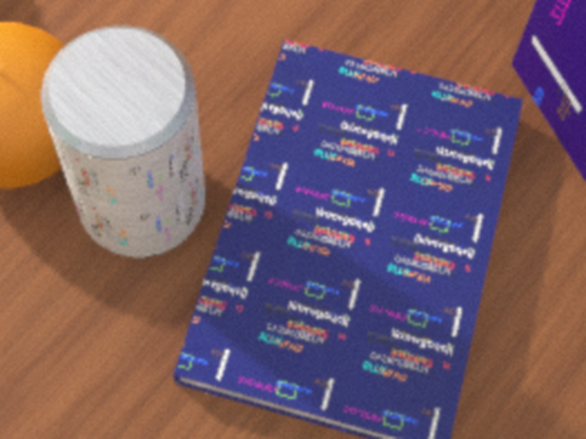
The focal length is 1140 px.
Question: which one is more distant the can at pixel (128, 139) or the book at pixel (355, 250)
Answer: The book

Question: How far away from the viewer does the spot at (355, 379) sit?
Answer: 0.548 metres

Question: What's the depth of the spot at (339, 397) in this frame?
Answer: 0.544 metres

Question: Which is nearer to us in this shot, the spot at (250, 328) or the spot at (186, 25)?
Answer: The spot at (250, 328)

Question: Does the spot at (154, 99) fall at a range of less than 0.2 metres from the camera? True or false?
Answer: False

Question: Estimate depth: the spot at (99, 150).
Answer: 0.477 metres

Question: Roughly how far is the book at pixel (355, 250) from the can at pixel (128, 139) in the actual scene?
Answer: 0.148 metres

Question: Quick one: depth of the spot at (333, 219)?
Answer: 0.580 metres

